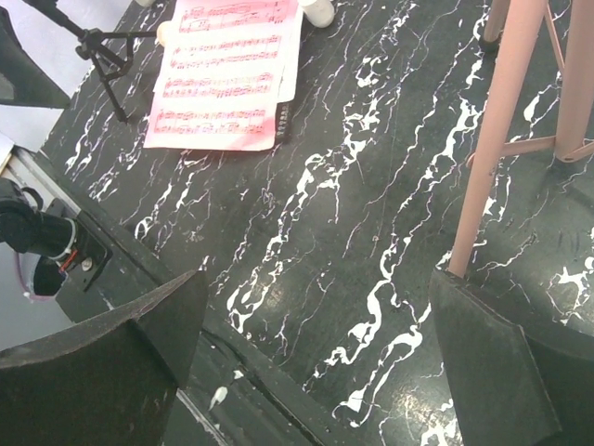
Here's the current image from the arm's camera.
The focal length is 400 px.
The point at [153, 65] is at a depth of 68 centimeters.
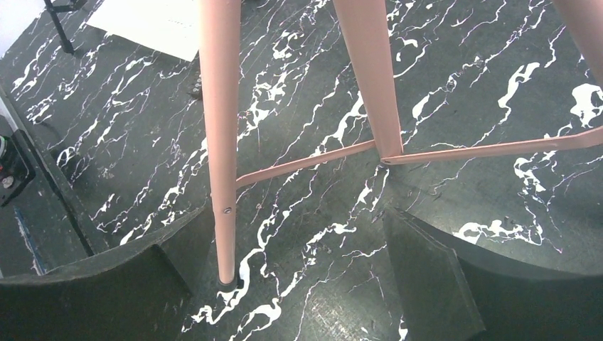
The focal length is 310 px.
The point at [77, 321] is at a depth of 6 centimeters.
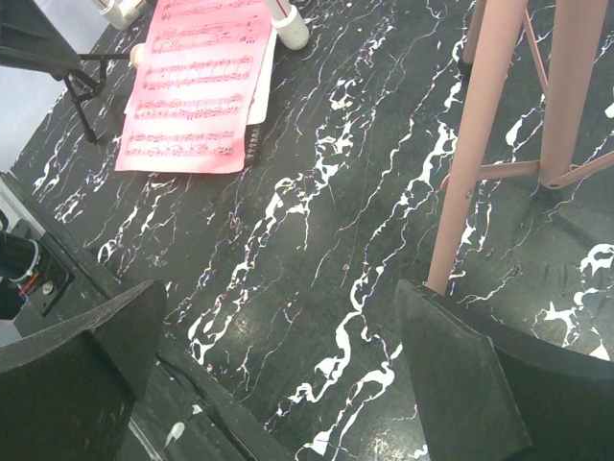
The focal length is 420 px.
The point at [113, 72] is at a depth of 70 centimeters.
